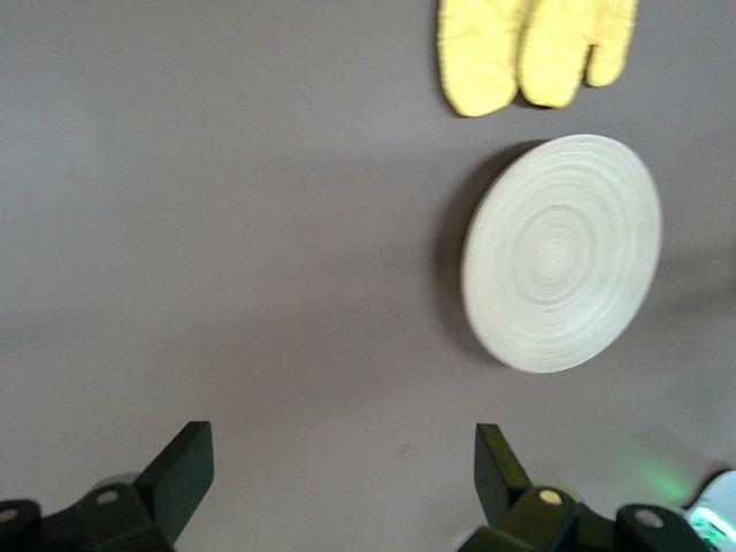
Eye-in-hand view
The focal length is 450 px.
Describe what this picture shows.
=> A round white plate-like object with circular ridges lies on a plain grey surface below a yellow quilted item, with black gripper fingers at the bottom and part of a pale object with a green light in the lower right corner.
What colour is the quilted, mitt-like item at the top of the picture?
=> It is yellow.
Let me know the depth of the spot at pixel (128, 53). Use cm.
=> 38 cm
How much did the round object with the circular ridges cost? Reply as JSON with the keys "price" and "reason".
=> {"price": null, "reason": "The photo does not show what it cost."}
